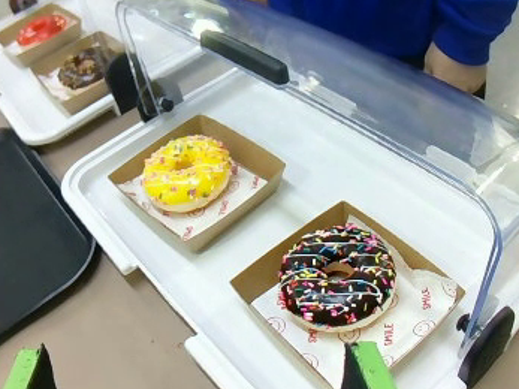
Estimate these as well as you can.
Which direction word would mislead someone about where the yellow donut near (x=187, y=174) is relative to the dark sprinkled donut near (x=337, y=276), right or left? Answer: right
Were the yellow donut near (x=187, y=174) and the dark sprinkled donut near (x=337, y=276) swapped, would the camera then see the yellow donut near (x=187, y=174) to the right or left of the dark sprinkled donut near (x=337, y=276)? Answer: right
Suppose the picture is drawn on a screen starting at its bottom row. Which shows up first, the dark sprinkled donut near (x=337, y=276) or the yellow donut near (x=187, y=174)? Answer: the dark sprinkled donut
